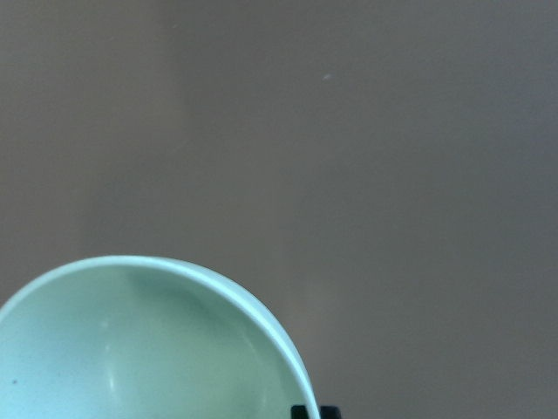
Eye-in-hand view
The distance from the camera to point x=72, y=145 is 26 centimetres.
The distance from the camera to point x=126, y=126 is 25 centimetres.
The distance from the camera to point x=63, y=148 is 26 centimetres.
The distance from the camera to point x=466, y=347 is 21 centimetres.
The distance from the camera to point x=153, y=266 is 19 centimetres.
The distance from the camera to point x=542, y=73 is 19 centimetres.
